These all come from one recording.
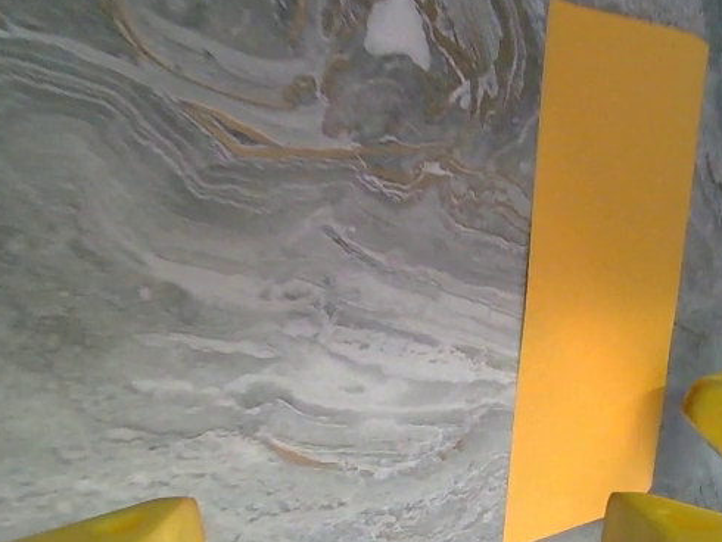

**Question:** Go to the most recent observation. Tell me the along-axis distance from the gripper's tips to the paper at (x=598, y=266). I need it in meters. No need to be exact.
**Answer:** About 0.14 m.

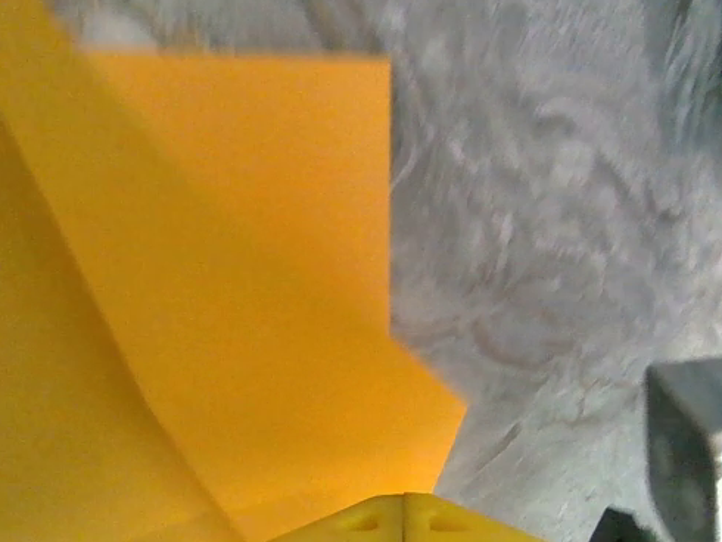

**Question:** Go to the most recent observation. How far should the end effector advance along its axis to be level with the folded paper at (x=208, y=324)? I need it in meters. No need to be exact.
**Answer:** The folded paper at (x=208, y=324): 0.02 m.

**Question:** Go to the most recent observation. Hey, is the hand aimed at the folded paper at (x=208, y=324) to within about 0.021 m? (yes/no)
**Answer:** No.

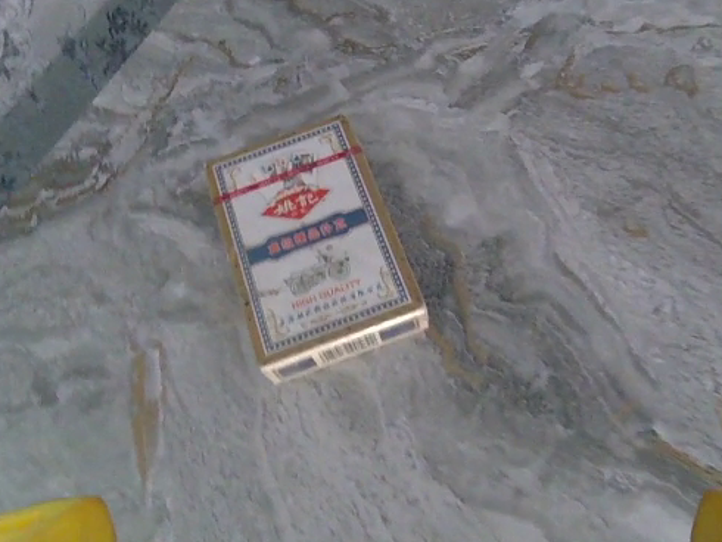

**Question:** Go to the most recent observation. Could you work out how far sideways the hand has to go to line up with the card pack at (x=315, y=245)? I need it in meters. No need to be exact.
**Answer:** Something like 0.03 m left.

